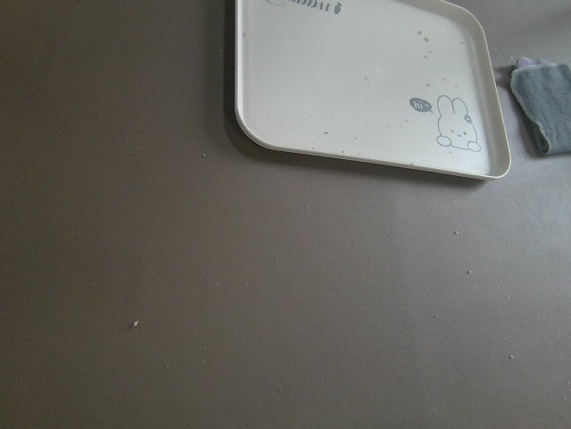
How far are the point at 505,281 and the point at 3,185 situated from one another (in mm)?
435

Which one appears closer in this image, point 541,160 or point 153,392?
point 153,392

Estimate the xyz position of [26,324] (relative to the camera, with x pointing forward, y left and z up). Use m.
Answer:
(0.254, 0.159, -0.066)

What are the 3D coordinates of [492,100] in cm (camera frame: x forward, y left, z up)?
(47.5, -23.6, 13.3)

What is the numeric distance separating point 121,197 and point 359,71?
0.26m

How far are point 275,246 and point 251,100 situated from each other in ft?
0.42

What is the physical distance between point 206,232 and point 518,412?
1.056 ft

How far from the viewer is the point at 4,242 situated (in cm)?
26.2

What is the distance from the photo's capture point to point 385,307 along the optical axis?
1.155 ft

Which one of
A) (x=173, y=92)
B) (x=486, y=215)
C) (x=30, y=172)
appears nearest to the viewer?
(x=30, y=172)

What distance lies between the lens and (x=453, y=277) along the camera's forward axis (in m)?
0.39

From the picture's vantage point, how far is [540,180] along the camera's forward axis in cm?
47.7

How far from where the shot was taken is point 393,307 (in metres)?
0.35

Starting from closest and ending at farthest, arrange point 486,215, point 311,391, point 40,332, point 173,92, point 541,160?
point 40,332, point 311,391, point 173,92, point 486,215, point 541,160

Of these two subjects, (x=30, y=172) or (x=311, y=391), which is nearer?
(x=30, y=172)

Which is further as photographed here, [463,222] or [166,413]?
[463,222]

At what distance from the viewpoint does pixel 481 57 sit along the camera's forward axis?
493 millimetres

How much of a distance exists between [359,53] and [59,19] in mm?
272

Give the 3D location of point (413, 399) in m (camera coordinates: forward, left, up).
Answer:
(0.337, -0.104, -0.148)

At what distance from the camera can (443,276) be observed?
385mm

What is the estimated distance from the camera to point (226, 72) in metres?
0.36

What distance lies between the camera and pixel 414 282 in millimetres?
370

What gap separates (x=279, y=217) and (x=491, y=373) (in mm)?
239
